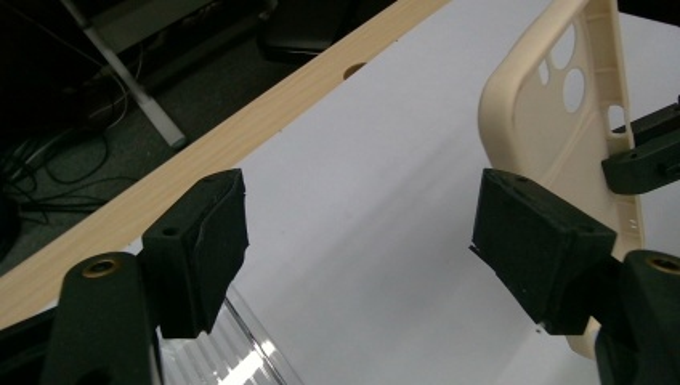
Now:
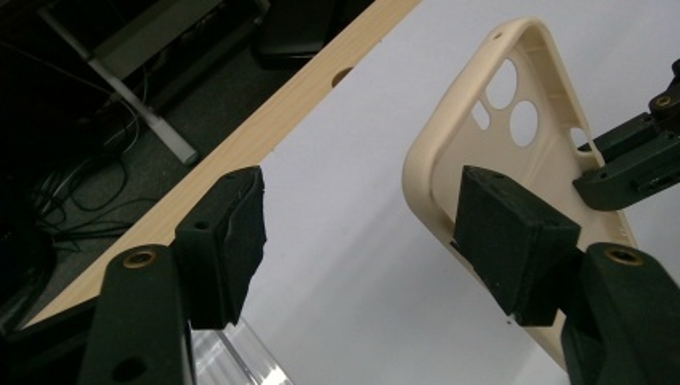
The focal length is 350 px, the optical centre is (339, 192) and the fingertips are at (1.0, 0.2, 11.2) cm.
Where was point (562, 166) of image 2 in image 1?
[595, 144]
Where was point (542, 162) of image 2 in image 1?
[582, 134]
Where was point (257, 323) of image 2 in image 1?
[251, 296]
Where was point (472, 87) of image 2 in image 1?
[543, 42]
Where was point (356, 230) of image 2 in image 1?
[360, 214]
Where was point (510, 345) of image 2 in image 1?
[509, 328]
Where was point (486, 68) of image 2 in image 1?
[556, 27]
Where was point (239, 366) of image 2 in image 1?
[240, 327]
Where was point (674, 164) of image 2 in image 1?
out of view
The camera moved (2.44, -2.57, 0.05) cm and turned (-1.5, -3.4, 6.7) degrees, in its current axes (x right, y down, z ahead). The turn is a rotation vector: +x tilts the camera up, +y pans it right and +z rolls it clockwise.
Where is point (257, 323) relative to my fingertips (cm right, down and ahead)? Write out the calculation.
Same point in image 1: (251, 296)
Lens distortion: small
With the camera's turn undone = (251, 296) rotated by (1.5, 3.4, -6.7) degrees = (285, 293)
Shift in y = 293 − 323 = -30 px
Pixels from centre = 293 − 192 = 101 px
Depth = (focal length × move down − pixels from centre × move ahead) / shift = (350 × (-2.57) − 101 × 0.05) / (-30) = (-899.5 − 5.05) / (-30) = -904.55 / (-30) = 30.2 cm
Right of the camera ≈ -7.2 cm
Down from the camera ≈ 11.4 cm
From the fingertips = (right, down, depth) − fingertips = (-7.2, 11.4, 30.2) − (1.0, 0.2, 11.2) = (-8.2, 11.2, 19.0) cm
Is that point where the fingertips would close? no
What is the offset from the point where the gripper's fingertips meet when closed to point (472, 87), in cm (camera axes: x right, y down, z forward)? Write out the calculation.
Same point in image 1: (543, 42)
Lens distortion: small
With the camera's turn undone = (543, 42) rotated by (1.5, 3.4, -6.7) degrees = (554, 0)
Shift in y = 0 − 87 = -87 px
Pixels from centre = 0 − 192 = -192 px
Depth = (focal length × move down − pixels from centre × move ahead) / shift = (350 × (-2.57) − (-192) × 0.05) / (-87) = (-899.5 − (-9.6)) / (-87) = -889.9 / (-87) = 10.2 cm
Right of the camera = (x − centre x) × depth / focal length = (472 − 339) × 10.2 / 350 = 3.9 cm
Down from the camera = (y − centre y) × depth / focal length = (87 − 192) × 10.2 / 350 = -3.1 cm
From the fingertips = (right, down, depth) − fingertips = (3.9, -3.1, 10.2) − (1.0, 0.2, 11.2) = (2.9, -3.3, -1.0) cm
Is that point where the fingertips would close? no
